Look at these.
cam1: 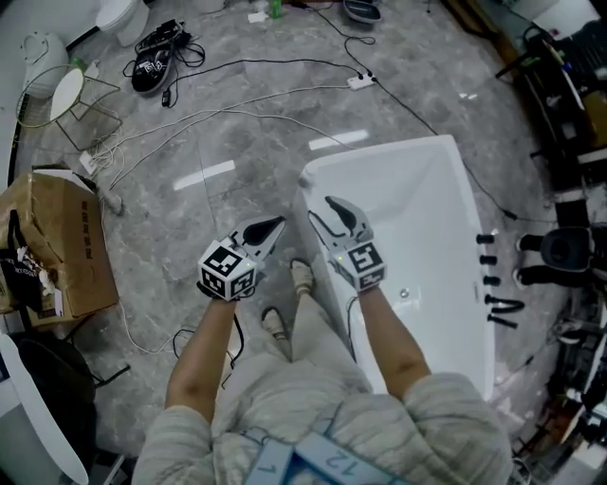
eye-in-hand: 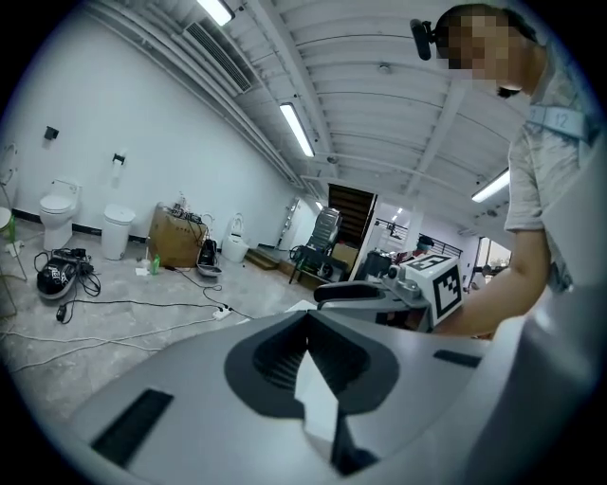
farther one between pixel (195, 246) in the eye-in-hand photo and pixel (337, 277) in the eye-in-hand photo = pixel (337, 277) in the eye-in-hand photo
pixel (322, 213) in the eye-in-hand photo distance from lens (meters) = 3.63
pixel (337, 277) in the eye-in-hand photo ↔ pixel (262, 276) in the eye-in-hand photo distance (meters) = 1.65
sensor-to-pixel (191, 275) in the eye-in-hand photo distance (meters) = 1.53
